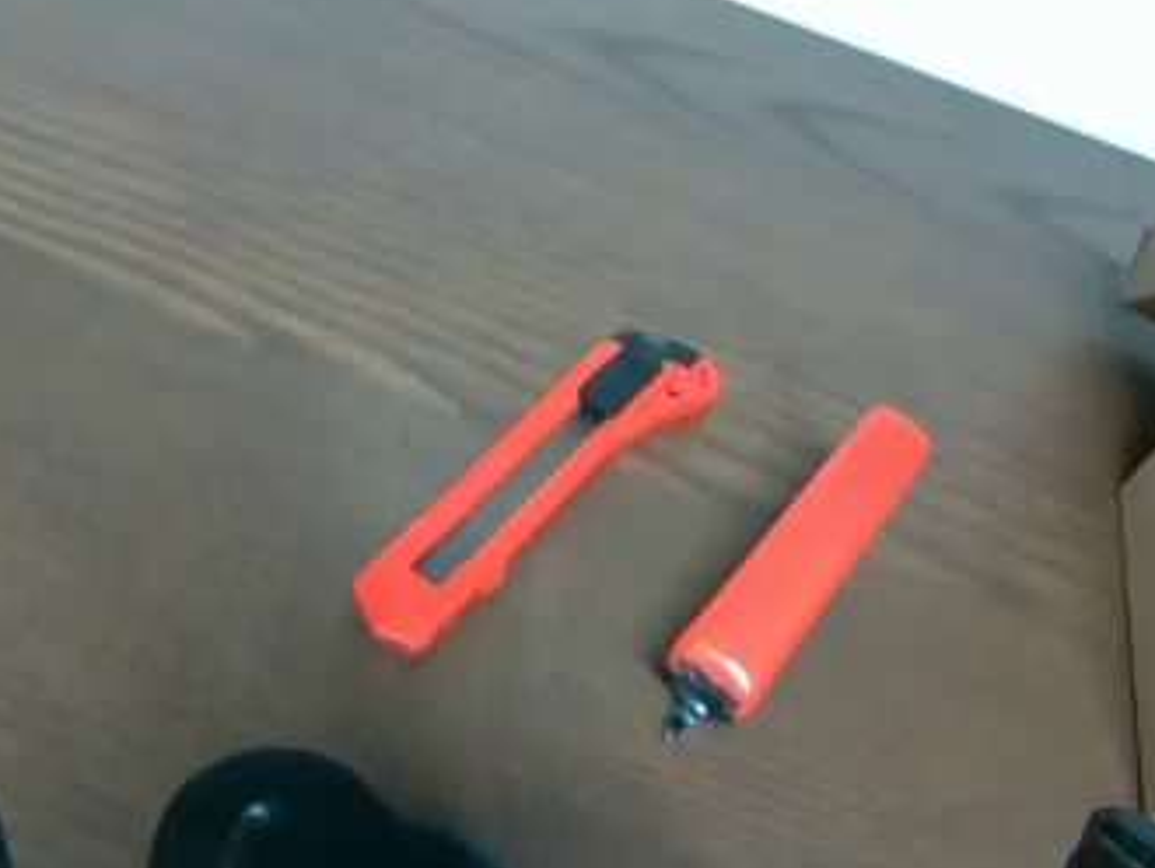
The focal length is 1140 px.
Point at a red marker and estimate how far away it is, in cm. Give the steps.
Location: (736, 649)
Edge pixels: (752, 553), (825, 608)
Span in the image = √((825 - 752)² + (608 - 553)²) = 91 px
Physical span ≈ 2.1 cm
Distance = focal length × physical span / span in the image = 1140 × 2.1 / 91 = 26.3 cm
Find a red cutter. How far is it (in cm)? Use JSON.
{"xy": [642, 386], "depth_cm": 32.6}
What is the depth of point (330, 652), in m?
0.257
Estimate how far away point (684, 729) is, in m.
0.270
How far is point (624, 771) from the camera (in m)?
0.258
